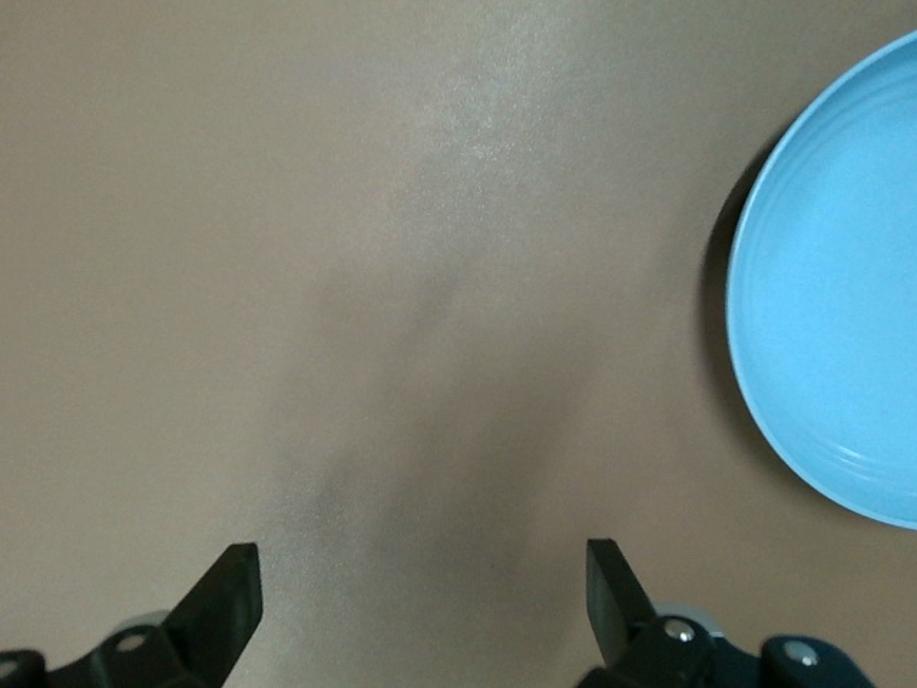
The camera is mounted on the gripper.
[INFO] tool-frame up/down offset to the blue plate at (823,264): 8.6 cm up
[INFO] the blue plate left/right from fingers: 16.2 cm right
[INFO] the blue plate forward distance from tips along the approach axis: 7.4 cm
